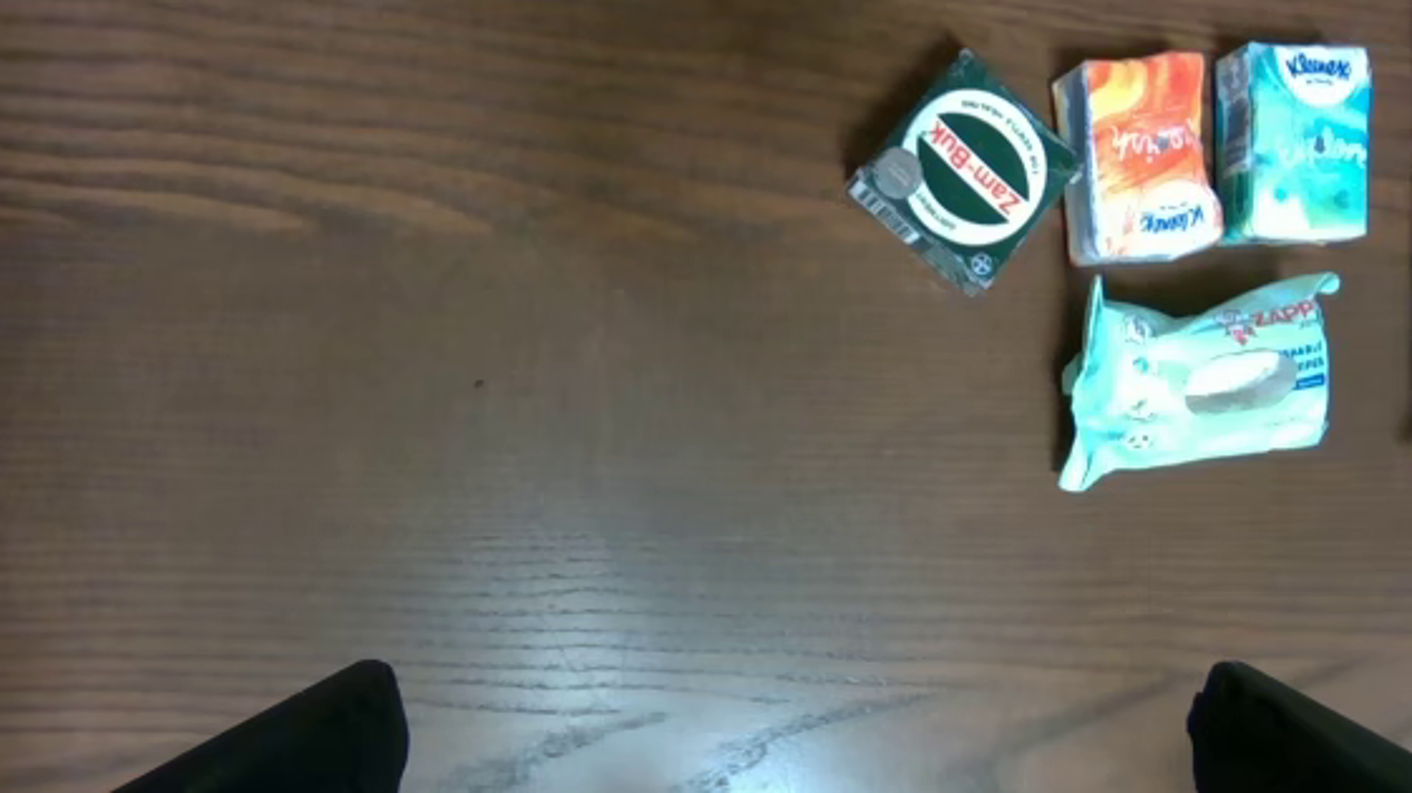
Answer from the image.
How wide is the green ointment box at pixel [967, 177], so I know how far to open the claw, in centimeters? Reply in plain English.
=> 6.1 cm or so.
